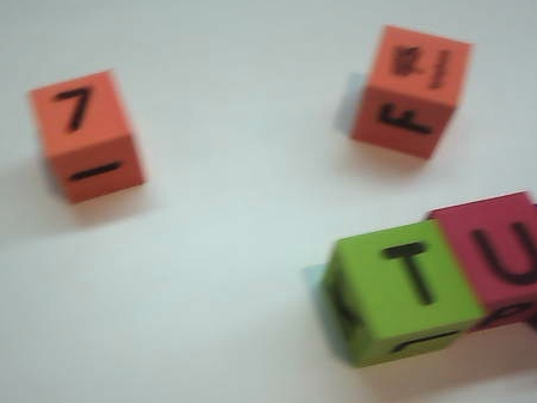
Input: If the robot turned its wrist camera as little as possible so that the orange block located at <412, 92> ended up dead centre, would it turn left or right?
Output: right
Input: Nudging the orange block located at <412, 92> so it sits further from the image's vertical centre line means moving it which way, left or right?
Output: right
